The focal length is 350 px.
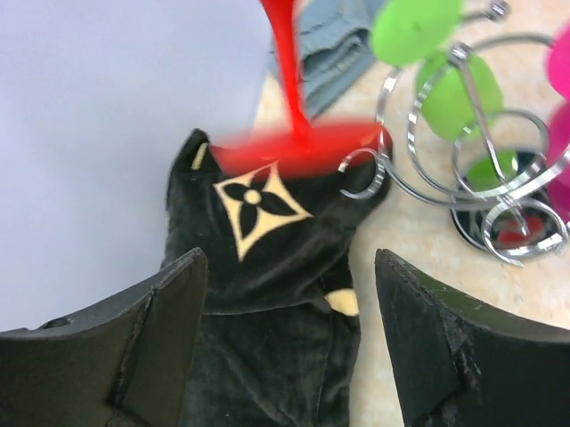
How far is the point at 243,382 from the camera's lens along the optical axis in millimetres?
404

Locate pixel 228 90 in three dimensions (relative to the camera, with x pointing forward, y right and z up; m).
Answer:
(0.729, -0.128, 0.260)

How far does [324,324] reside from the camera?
43.4 centimetres

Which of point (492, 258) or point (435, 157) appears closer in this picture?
point (492, 258)

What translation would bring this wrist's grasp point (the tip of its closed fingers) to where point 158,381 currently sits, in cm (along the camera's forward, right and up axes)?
(-5.4, -3.7, -2.7)

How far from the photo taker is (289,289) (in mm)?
419

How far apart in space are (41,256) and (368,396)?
1.702 feet

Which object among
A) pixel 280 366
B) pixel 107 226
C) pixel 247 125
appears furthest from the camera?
pixel 247 125

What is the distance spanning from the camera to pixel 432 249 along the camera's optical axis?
487 mm

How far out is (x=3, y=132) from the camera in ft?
1.498

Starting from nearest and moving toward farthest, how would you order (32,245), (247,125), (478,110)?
(478,110) < (32,245) < (247,125)

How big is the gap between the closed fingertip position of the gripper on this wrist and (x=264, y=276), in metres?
0.281

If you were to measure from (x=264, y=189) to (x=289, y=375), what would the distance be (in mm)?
230

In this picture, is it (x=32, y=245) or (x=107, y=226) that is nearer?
(x=32, y=245)

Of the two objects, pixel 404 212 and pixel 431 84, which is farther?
pixel 404 212

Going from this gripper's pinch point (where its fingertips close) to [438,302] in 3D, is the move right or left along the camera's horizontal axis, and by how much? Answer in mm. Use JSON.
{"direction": "right", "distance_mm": 38}

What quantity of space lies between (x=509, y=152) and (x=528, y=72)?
117 mm

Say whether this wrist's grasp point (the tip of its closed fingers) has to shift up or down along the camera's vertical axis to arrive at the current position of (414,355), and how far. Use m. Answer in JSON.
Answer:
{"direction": "down", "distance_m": 0.022}

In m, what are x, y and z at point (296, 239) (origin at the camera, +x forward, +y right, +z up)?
(0.429, 0.008, -0.032)

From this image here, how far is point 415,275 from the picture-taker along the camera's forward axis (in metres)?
0.112

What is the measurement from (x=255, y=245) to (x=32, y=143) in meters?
0.350

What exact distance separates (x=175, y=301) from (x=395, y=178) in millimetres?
227

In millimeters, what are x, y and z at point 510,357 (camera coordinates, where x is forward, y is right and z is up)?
(56, 36, -23)

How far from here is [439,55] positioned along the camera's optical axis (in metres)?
0.320

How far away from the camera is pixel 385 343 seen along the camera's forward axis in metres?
0.498

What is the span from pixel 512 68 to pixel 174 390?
1.857 feet

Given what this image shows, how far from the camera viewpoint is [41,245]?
506 mm
